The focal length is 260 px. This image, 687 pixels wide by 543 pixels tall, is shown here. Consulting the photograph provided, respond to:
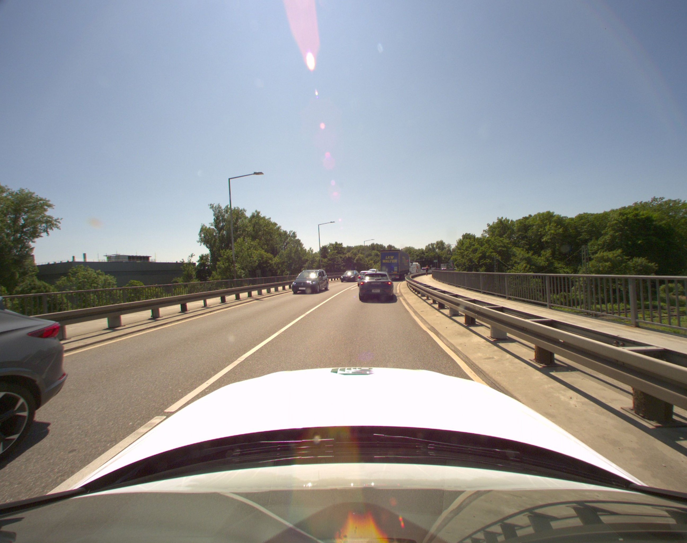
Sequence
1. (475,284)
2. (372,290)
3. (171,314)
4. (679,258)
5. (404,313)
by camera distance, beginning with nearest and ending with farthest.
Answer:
1. (404,313)
2. (171,314)
3. (372,290)
4. (475,284)
5. (679,258)

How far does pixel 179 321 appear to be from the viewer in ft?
27.6

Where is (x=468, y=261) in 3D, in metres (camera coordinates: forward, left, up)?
(66.51, -31.16, 2.15)

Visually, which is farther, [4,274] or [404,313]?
[4,274]

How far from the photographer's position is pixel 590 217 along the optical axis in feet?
234

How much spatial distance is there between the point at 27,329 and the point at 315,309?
26.7ft

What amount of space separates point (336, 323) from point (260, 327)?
2145 mm

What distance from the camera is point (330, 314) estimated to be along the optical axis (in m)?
9.10

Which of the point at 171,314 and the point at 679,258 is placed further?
the point at 679,258

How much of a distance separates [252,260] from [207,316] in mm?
55242

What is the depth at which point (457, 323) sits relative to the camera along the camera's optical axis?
21.0ft

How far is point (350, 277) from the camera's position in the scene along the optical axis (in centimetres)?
3270

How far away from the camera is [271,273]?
231 ft

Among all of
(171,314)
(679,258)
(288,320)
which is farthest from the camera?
(679,258)

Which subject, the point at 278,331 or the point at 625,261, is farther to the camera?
the point at 625,261

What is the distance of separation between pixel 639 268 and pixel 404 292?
6567 centimetres

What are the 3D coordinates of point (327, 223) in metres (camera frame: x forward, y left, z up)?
(39.28, 3.13, 6.98)

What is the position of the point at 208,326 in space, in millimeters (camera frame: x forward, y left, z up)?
(7633, 4165, -1656)

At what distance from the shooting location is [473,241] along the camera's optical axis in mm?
72954

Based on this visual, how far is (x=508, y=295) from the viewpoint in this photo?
9.64 meters

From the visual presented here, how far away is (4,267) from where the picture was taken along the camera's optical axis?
6017 cm

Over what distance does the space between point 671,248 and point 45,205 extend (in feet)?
519

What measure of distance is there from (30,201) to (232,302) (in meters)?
97.3
